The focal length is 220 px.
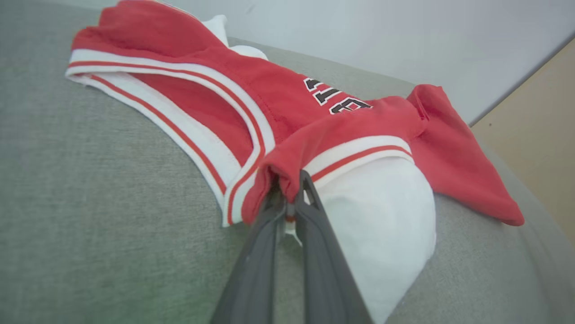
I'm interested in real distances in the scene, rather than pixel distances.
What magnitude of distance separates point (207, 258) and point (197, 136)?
0.294 ft

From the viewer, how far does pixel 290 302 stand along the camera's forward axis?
115 mm

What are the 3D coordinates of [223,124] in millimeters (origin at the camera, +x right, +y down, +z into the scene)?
(-51, -38, 172)

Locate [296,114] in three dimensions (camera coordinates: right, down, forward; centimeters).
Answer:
(0.8, -4.8, 18.4)

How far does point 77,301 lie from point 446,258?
247 millimetres

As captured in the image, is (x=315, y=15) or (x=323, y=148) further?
(x=315, y=15)

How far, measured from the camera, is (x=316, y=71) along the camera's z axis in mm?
312

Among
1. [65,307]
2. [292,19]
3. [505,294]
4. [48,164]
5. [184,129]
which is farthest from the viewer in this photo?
[292,19]

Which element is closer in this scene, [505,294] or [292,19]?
[505,294]

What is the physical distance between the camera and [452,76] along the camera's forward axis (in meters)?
0.71

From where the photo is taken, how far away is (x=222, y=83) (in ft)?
0.58

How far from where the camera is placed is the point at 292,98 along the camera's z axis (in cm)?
19.7

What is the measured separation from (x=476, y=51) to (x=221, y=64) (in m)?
0.85

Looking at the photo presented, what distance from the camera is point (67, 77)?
13.3cm

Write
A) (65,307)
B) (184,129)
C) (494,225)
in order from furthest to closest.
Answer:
(494,225), (184,129), (65,307)

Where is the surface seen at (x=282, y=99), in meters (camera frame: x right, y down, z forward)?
(-0.005, -0.064, 0.193)

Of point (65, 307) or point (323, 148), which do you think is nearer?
point (65, 307)

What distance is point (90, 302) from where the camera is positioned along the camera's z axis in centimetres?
8.0

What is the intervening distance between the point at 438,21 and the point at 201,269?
2.458 ft

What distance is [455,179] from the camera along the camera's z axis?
0.804ft

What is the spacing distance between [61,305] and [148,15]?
209 mm

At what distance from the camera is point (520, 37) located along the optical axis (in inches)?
25.43

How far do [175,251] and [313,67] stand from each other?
30.2cm
